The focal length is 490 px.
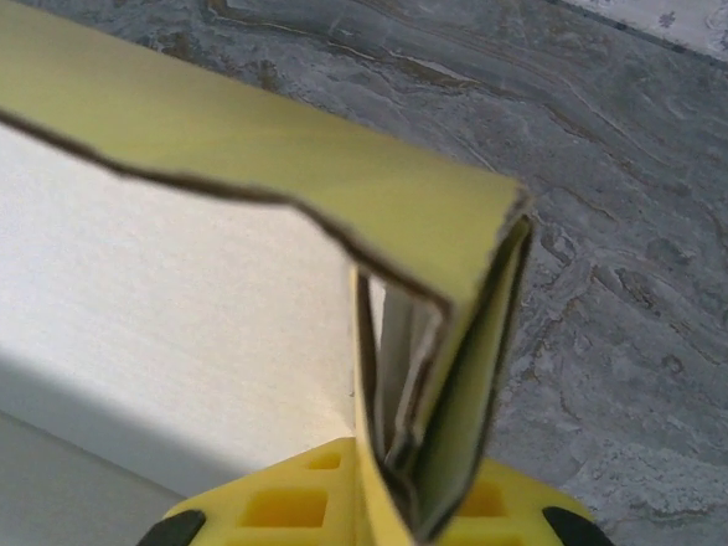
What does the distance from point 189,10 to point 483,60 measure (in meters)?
0.225

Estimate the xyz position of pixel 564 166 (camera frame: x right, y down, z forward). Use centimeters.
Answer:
(14.6, -7.7, 35.0)

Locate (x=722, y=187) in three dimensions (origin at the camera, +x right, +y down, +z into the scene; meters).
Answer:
(0.271, -0.064, 0.360)

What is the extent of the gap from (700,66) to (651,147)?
0.337ft

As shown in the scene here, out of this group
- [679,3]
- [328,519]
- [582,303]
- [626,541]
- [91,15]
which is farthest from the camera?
[679,3]

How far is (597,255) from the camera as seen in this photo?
33.0 centimetres

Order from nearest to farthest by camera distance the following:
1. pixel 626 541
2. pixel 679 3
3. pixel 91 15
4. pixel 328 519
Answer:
pixel 328 519 → pixel 626 541 → pixel 91 15 → pixel 679 3

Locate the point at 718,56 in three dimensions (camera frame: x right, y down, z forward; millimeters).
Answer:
(299, -182, 402)

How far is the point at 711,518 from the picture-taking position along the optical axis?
0.925 feet

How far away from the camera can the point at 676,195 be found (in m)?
0.353

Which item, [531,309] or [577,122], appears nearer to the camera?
[531,309]

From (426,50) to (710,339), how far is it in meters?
0.288

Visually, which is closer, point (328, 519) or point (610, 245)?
point (328, 519)

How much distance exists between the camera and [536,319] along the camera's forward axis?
310 millimetres

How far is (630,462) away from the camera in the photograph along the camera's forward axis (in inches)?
11.31

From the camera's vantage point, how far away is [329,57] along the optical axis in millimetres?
358

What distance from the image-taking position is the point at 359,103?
34.8 cm

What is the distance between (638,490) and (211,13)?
43.1 cm

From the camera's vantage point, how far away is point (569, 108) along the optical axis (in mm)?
368

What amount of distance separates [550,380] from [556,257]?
0.273 feet

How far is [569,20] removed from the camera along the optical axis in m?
0.398

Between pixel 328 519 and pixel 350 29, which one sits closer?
pixel 328 519

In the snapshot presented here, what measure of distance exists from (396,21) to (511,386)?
0.286 metres
